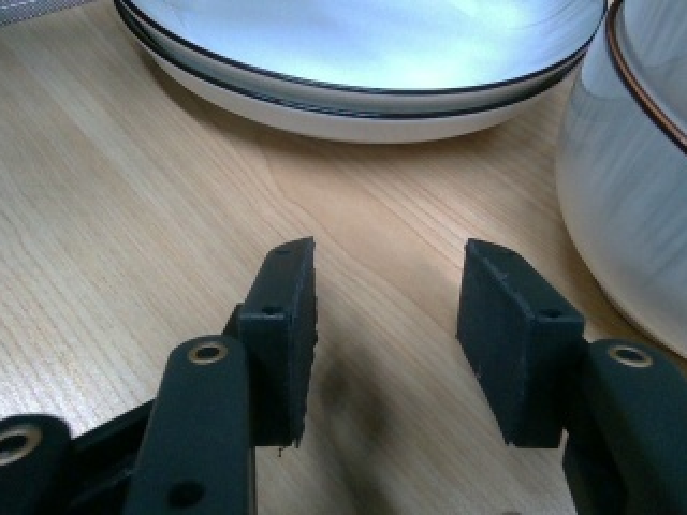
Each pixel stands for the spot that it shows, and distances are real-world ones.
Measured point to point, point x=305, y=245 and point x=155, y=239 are six centimetres apart.
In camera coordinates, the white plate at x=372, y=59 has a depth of eighteen centimetres.
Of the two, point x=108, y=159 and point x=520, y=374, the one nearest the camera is point x=520, y=374.
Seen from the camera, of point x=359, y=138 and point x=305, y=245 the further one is point x=359, y=138.
